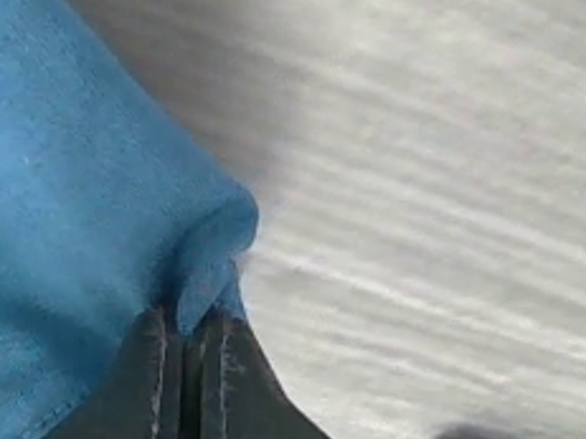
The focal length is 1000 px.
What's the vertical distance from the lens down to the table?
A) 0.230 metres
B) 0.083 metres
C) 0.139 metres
C) 0.139 metres
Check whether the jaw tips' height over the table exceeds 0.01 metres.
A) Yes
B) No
A) Yes
